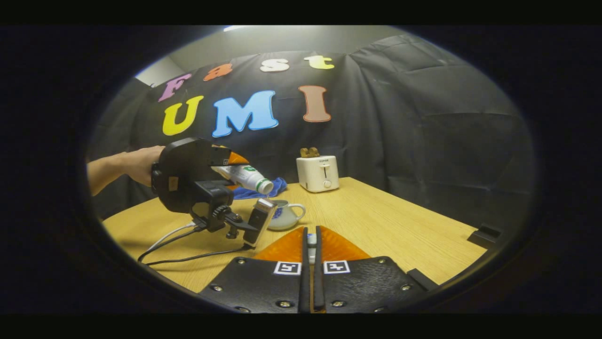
Input: So how far away from us is pixel (282, 248) in this picture?
A: 42.5 centimetres
B: 20.1 centimetres
C: 9.5 centimetres
Output: C: 9.5 centimetres
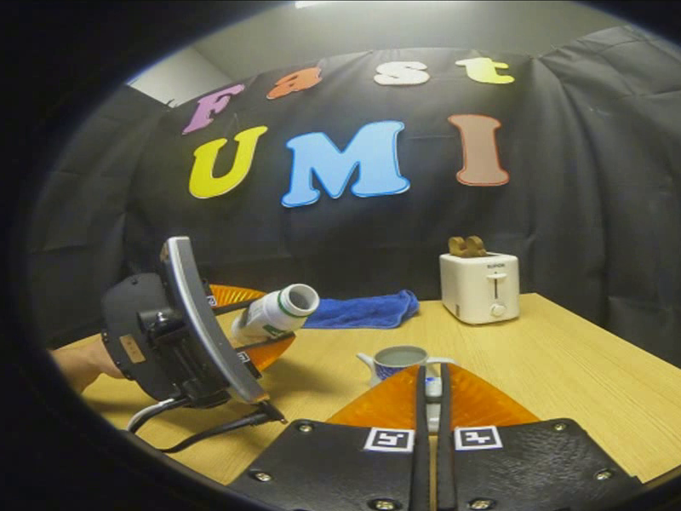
Input: So how far away from us is pixel (292, 194) in this picture?
A: 116.3 centimetres
B: 76.4 centimetres
C: 177.0 centimetres
Output: B: 76.4 centimetres
